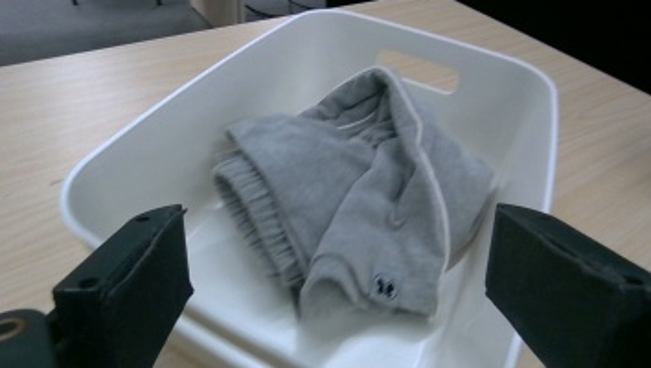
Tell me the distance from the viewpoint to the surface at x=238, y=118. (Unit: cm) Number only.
29.2

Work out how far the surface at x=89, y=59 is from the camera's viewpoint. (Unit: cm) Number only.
42.7

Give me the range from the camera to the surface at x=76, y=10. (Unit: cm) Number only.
200.9

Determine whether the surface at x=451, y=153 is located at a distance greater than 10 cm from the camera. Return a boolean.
True

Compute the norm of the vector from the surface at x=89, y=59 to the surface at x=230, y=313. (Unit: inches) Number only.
13.8

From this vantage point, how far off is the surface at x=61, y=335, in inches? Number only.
2.4

